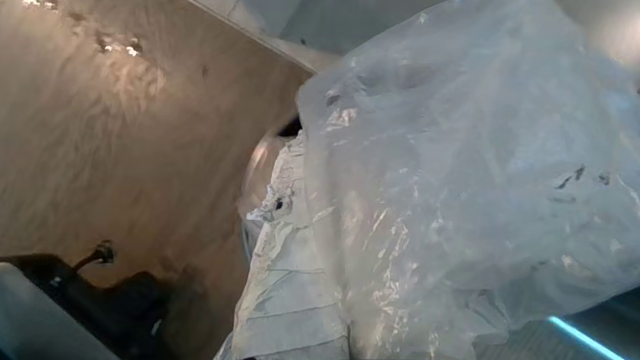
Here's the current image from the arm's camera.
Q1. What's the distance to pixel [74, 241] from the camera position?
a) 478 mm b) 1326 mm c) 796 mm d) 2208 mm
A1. c)

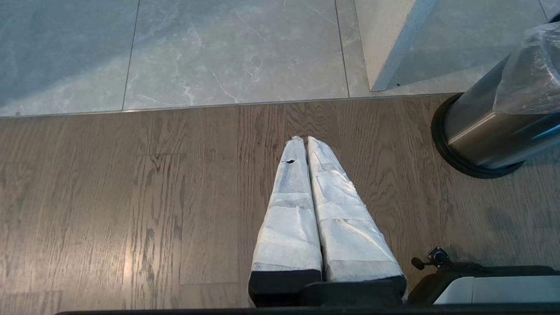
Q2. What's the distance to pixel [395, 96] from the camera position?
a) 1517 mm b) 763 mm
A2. b)

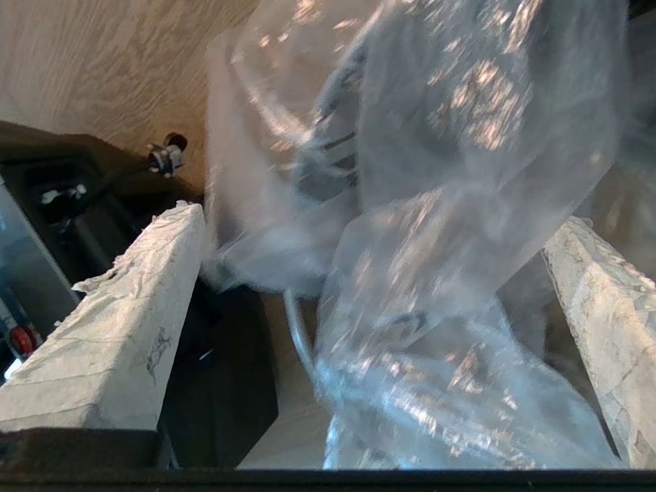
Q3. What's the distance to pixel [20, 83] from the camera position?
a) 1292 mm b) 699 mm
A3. b)

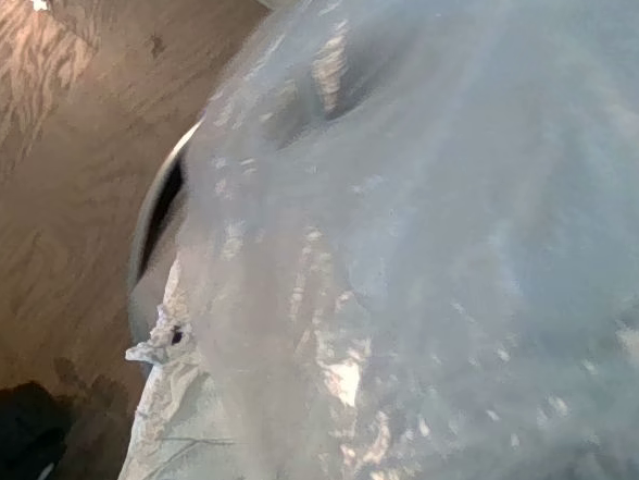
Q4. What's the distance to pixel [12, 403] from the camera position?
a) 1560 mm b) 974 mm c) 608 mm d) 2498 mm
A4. c)

